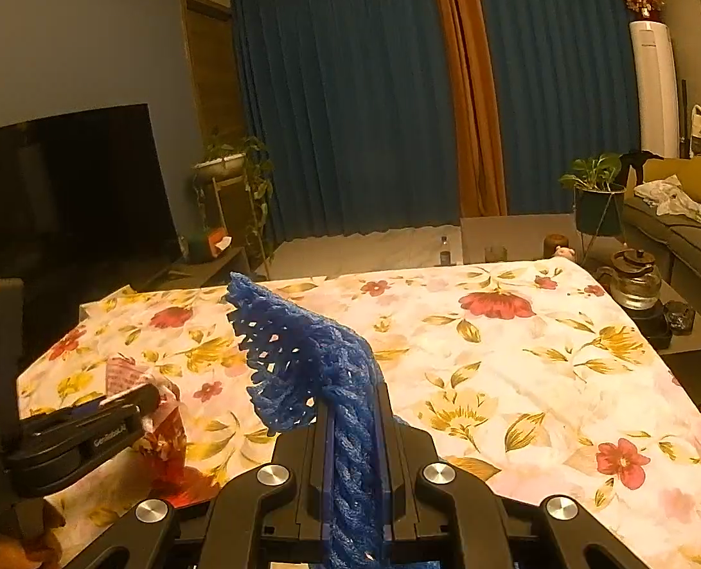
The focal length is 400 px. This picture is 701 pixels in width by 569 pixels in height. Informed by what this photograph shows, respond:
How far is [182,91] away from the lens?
217.5cm

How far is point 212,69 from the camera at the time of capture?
2.612 meters

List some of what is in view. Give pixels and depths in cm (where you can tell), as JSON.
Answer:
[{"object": "blue foam net", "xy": [301, 358]}, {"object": "television", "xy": [21, 204], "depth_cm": 97.7}, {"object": "teapot", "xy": [638, 281], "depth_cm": 77.1}, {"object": "wrapper", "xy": [166, 438], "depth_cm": 24.9}, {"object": "sofa", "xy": [698, 250]}]

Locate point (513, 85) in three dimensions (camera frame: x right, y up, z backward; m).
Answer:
(1.270, 1.578, -2.647)

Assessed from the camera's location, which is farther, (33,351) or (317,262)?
(317,262)

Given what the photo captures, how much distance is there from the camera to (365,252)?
2.898 meters

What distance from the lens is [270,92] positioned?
3.005m

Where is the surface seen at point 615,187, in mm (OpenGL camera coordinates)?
(912, 347, -1120)

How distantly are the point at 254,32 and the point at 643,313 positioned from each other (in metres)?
3.369

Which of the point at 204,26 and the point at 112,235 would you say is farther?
the point at 204,26

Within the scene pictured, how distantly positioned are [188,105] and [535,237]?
2193 mm

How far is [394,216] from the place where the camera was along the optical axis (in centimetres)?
324.9

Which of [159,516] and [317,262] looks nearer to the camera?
[159,516]

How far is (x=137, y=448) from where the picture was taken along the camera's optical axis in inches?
9.53

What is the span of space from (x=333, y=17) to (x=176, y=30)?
1285mm

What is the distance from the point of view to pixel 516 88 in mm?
2654

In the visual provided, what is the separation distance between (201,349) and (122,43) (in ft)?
6.762

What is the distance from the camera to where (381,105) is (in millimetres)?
2917
